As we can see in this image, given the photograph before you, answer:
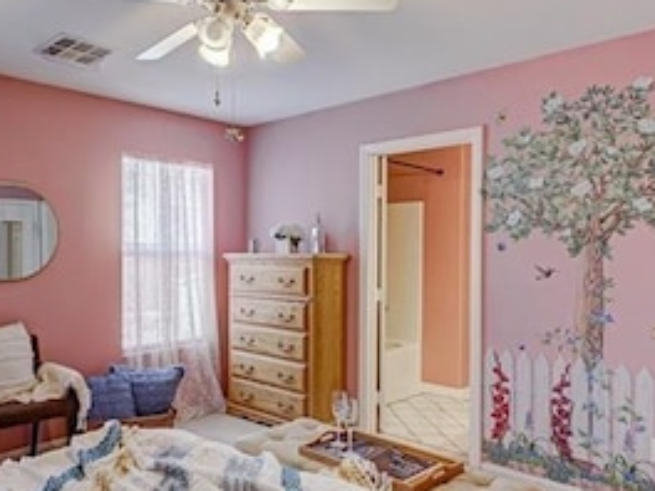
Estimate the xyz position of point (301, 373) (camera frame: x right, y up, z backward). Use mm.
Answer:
(-238, -927, -4407)

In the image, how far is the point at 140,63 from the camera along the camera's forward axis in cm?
344

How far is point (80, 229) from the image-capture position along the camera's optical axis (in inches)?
159

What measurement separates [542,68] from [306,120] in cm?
179

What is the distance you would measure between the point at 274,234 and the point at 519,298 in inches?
78.8

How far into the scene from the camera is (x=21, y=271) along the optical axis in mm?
3687

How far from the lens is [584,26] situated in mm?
3401

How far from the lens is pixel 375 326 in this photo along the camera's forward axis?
4691 mm

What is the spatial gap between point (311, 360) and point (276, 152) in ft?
5.94

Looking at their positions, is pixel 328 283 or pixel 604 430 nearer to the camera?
pixel 604 430

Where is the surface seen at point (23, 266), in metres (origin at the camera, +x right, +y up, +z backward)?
(-2.02, -0.14, -3.70)

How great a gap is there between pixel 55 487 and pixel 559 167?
315 cm

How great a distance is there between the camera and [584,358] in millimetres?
3696

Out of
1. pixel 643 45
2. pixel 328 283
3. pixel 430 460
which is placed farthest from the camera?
pixel 328 283

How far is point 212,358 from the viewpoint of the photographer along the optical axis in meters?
4.88

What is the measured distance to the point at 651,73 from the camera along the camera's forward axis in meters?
3.53

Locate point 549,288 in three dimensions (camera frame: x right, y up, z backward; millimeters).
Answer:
(1195, -263, -3821)

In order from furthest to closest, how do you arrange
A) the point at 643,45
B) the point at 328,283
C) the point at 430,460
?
the point at 328,283, the point at 643,45, the point at 430,460

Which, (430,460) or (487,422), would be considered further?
(487,422)

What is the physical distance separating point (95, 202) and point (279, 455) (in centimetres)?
251

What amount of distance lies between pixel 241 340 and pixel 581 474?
2.41m

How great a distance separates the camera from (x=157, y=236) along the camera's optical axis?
4.55 metres

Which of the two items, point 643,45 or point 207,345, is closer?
point 643,45
